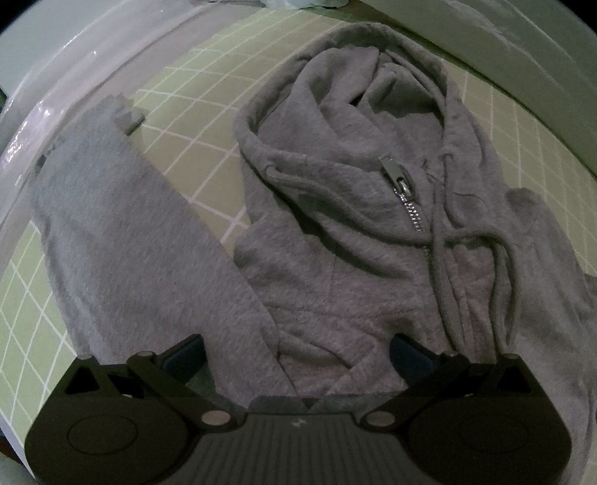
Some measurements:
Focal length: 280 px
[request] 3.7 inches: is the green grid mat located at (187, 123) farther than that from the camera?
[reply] Yes.
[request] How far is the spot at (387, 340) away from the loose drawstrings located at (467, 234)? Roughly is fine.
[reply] Roughly 3 inches in a straight line.
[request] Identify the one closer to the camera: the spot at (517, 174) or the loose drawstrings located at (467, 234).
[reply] It looks like the loose drawstrings located at (467, 234) is nearer.
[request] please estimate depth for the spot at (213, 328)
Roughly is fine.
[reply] Maybe 5 inches.
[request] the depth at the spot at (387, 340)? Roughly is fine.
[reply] Estimated at 5 inches.
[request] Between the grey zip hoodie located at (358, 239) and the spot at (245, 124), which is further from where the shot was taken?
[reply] That would be the spot at (245, 124).
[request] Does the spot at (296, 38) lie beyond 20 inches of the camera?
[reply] No.
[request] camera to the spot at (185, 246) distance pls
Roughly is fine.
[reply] It's 6 inches away.
